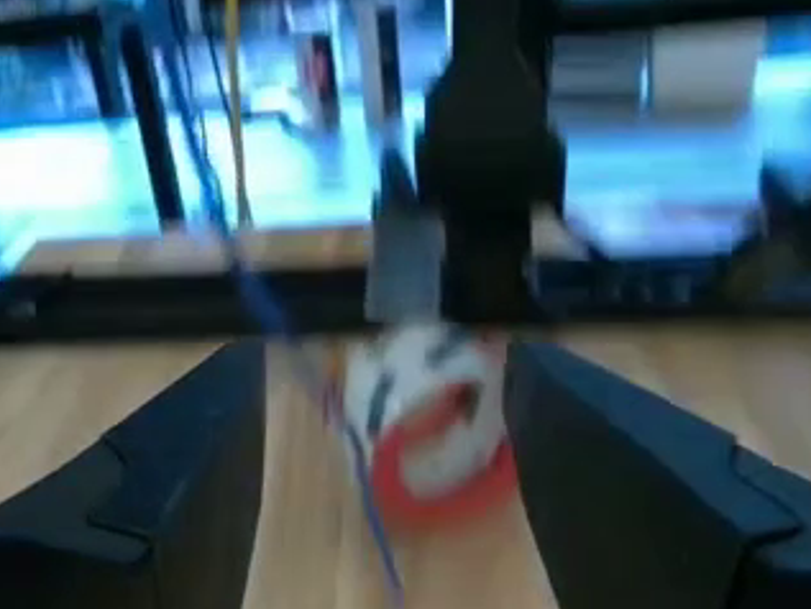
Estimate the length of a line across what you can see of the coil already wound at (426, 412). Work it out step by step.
Actual size ≈ 10.1 cm
Edges: (418, 327), (438, 523)
Apparent size = √((438 - 418)² + (523 - 327)²) = 197 px
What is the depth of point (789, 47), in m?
2.908
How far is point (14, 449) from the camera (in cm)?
50.6
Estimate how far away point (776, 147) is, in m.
2.431
